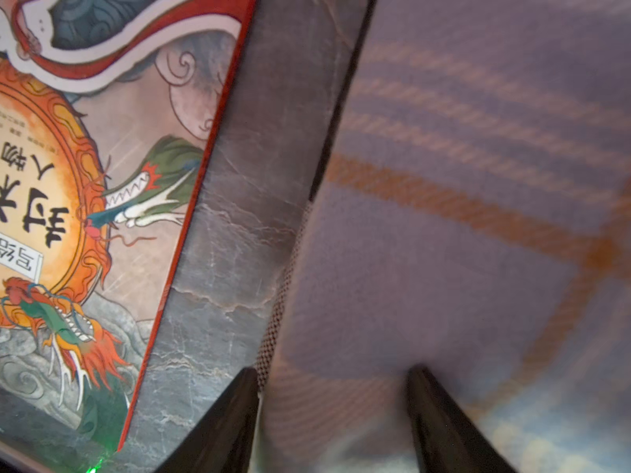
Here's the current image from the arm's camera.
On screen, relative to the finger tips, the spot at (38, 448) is lower.
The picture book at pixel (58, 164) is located 13.7 cm from the end effector's fingertips.
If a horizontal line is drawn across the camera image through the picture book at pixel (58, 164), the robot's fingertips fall below it.
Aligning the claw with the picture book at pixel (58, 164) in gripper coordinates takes 11.3 cm left and 6.2 cm up.
